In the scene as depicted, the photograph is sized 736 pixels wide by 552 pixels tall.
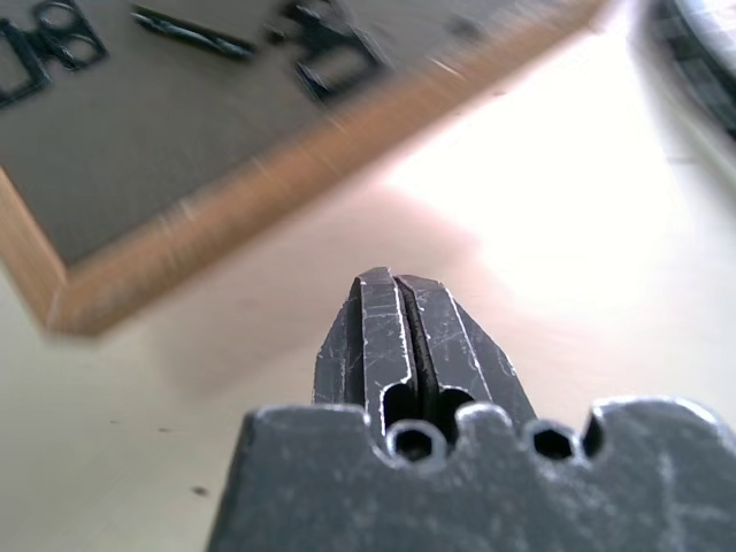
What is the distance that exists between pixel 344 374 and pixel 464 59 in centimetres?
9.2

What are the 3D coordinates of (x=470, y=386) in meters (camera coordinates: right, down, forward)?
(0.016, 0.016, 0.065)

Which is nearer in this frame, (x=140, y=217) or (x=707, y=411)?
(x=707, y=411)

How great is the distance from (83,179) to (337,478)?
100 millimetres

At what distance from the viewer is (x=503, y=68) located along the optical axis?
0.122 metres

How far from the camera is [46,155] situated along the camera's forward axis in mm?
111

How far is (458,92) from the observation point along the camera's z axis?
120 millimetres

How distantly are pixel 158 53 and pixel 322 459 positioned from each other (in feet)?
0.389

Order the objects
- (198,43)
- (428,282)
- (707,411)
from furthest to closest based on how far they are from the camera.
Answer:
(198,43) → (428,282) → (707,411)

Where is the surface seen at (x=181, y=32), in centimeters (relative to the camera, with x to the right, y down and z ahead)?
(-4.9, -6.5, 12.1)

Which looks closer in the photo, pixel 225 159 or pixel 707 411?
pixel 707 411

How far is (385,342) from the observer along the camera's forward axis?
0.236 feet

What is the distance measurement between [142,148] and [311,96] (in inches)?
1.73

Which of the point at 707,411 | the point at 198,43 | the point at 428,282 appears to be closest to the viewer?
the point at 707,411

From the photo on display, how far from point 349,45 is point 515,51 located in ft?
0.147

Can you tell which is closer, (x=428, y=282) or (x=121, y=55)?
(x=428, y=282)

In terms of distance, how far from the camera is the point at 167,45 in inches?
4.74

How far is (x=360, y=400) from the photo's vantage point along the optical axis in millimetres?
64

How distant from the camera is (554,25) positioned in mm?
121

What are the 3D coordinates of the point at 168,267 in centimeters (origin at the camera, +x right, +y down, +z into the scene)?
(-4.5, -0.2, 10.4)

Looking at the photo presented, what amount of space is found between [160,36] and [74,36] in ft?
0.080

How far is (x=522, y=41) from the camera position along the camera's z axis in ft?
0.394

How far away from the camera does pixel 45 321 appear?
10.2 cm
